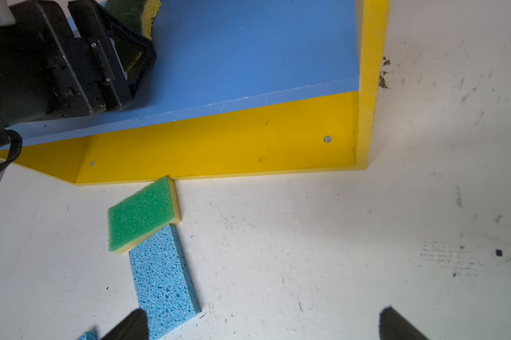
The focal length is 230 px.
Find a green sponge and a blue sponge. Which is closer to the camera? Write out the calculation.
Green sponge: at (149, 211), depth ≈ 33.8 cm
Blue sponge: at (162, 281), depth ≈ 30.1 cm
Compare the depths: 30.1 < 33.8
Closer: blue sponge
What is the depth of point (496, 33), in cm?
27.2
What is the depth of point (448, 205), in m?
0.235
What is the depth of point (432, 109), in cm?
26.9
